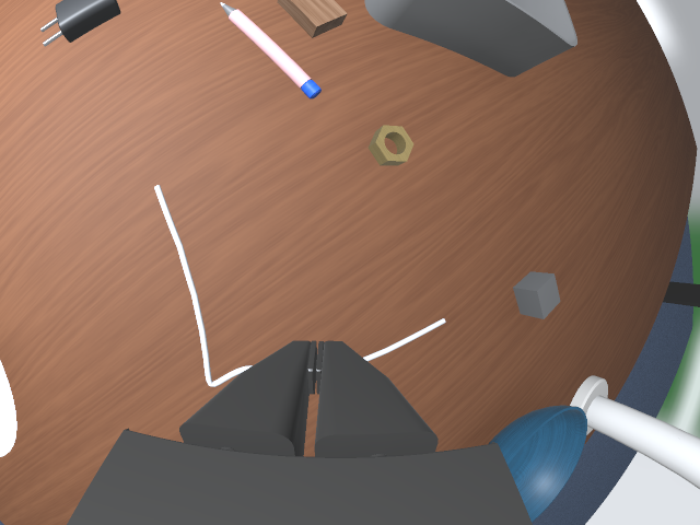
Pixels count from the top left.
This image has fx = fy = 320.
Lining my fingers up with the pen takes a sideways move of 1.4 inches left.
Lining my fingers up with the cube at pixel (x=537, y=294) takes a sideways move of 6.9 inches right.
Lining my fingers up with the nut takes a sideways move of 1.9 inches right.
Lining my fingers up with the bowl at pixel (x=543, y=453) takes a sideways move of 9.9 inches right.
